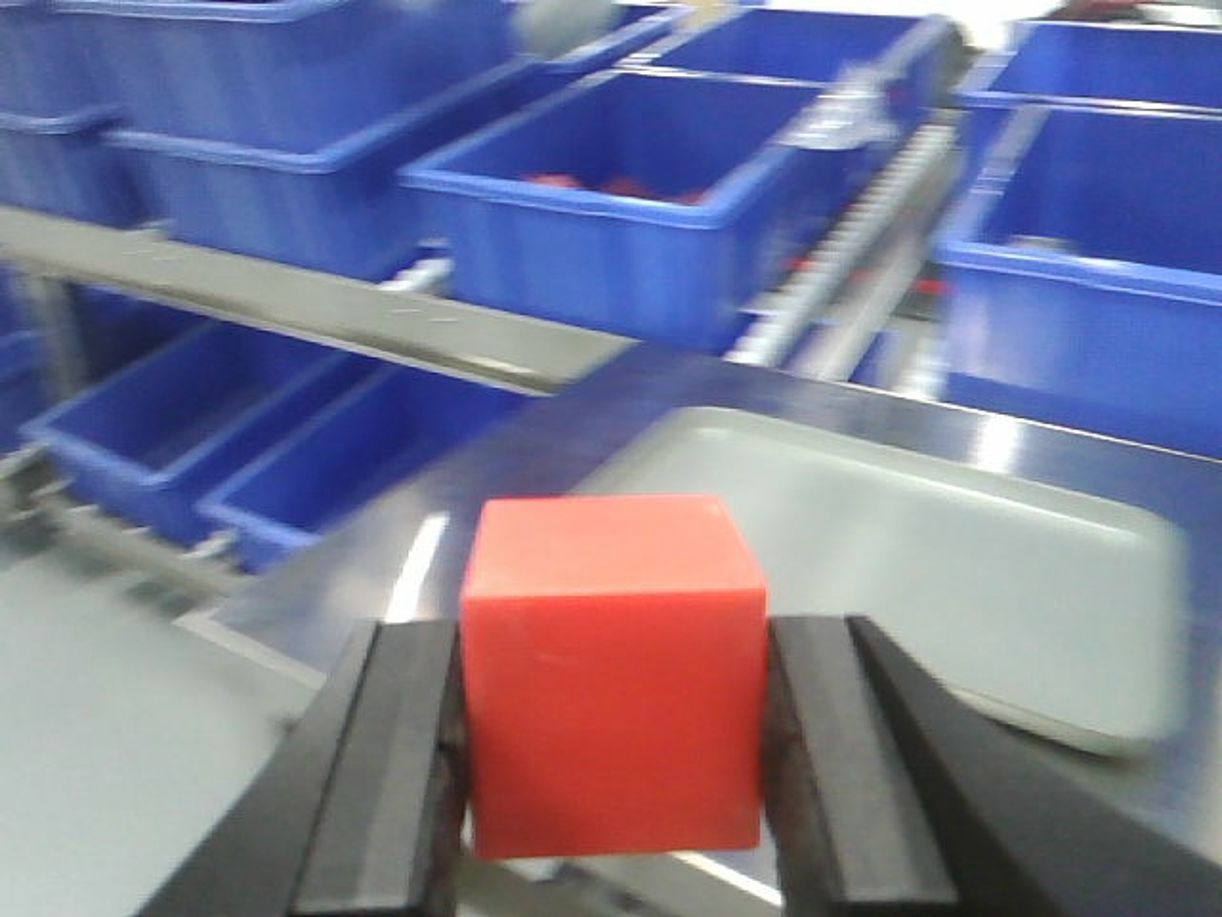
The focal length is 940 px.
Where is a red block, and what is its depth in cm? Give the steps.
Location: (617, 629)
Edges: (465, 679), (765, 671)
Size in the image = √((765 - 465)² + (679 - 671)²) = 300 px
Physical size ≈ 3.4 cm
Depth = focal length × physical size / size in the image = 940 × 3.4 / 300 = 10.7 cm
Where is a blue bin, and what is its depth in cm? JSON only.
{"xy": [1037, 266], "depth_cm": 70.5}
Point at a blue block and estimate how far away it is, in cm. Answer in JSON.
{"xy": [142, 444], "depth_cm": 175.1}
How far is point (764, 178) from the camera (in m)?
0.878
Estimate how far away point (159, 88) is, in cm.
108.7
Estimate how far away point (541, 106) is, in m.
1.100
